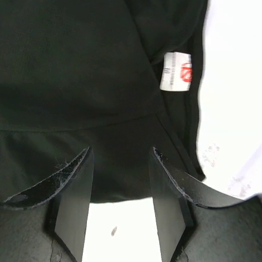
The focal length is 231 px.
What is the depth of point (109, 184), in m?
0.20
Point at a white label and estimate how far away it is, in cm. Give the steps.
Pixel: (177, 70)
Opposite edges: (174, 91), (180, 52)
Apparent span = √((180 − 174)² + (91 − 52)²) = 39 px
Actual span ≈ 3.1 cm
Distance from the camera = focal length × actual span ÷ apparent span = 231 × 3.1 ÷ 39 = 18.4 cm
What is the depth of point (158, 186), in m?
0.11
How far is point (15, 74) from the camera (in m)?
0.16
